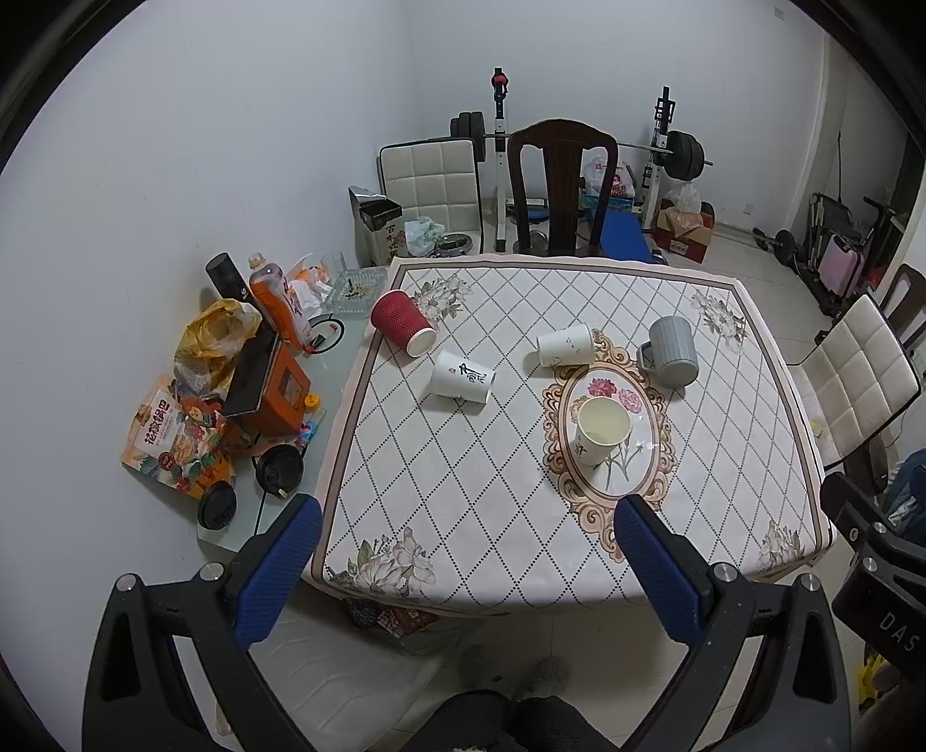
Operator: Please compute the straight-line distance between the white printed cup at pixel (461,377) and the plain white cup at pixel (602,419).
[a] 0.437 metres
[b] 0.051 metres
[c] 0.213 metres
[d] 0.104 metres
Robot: c
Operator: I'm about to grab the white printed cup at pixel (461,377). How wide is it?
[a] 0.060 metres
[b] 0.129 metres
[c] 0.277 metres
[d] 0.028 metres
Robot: a
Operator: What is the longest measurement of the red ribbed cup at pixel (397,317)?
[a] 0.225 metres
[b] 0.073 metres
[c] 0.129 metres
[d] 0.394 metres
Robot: c
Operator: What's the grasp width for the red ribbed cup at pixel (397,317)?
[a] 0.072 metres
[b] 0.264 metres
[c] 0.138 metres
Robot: a
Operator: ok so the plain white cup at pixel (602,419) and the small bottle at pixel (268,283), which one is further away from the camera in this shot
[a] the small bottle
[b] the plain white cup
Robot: a
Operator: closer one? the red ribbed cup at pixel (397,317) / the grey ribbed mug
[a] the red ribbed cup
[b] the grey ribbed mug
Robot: b
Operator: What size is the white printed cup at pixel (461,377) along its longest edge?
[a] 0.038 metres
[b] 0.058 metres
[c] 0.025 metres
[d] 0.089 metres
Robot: d
